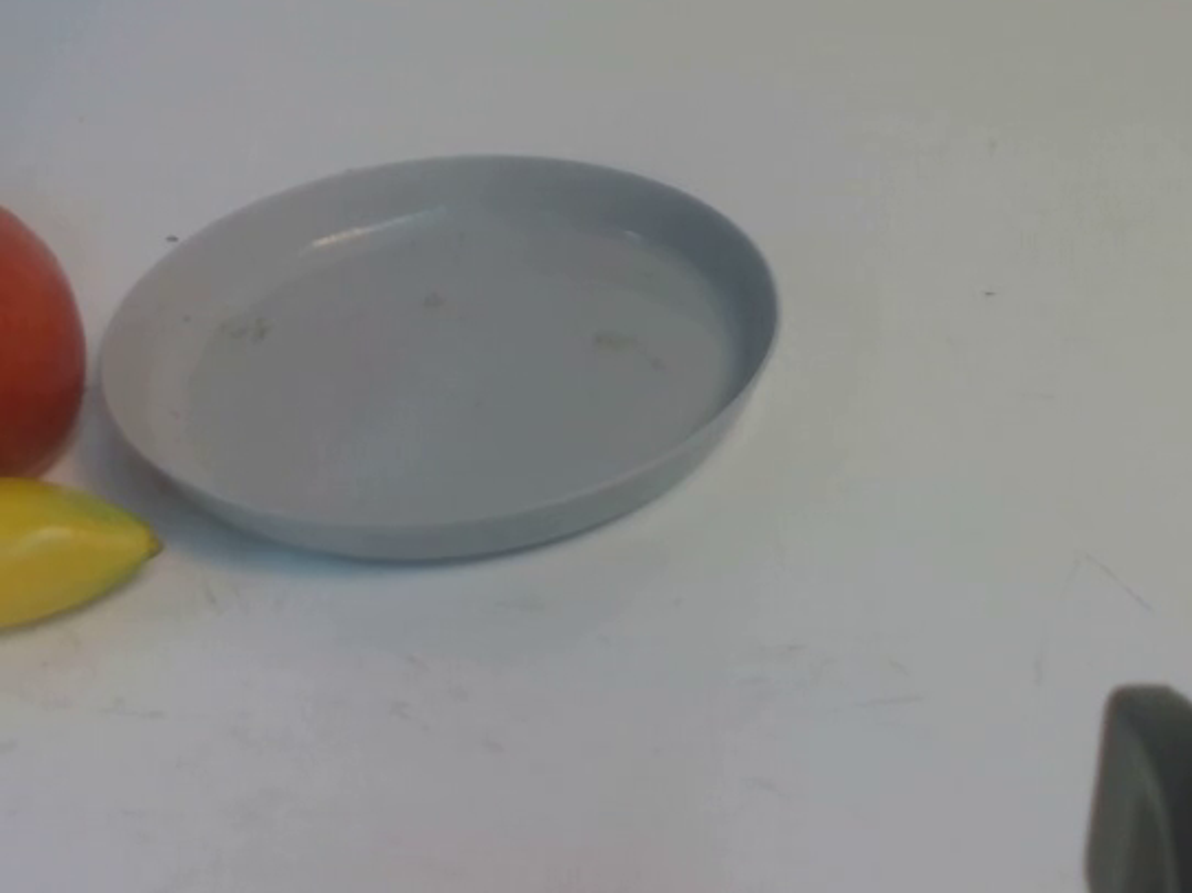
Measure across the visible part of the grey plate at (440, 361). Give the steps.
True size ≈ 18.1 cm
Edges: (104, 402), (776, 318)
Size in the image = √((776 − 104)² + (402 − 318)²) = 677 px
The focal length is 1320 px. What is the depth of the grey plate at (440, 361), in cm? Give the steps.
Distance from the camera = focal length × true size ÷ size in the image = 1320 × 18.1 ÷ 677 = 35.3 cm
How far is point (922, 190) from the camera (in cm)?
45.6
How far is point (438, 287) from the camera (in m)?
0.41
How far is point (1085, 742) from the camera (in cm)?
27.9
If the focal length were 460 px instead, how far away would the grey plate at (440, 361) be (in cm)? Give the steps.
Distance from the camera = focal length × true size ÷ size in the image = 460 × 18.1 ÷ 677 = 12.3 cm
